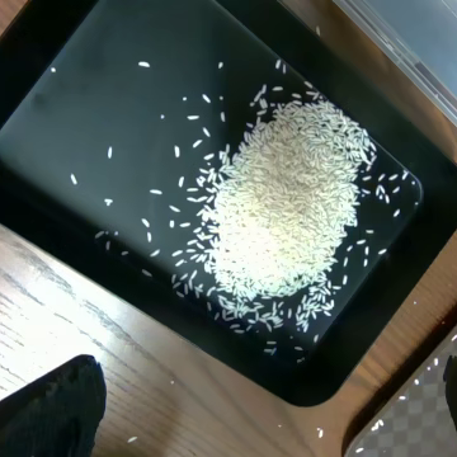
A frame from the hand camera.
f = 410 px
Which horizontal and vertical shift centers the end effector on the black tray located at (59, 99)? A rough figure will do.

Left: 128 mm, up: 34 mm

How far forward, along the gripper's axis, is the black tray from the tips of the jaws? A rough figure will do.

185 mm

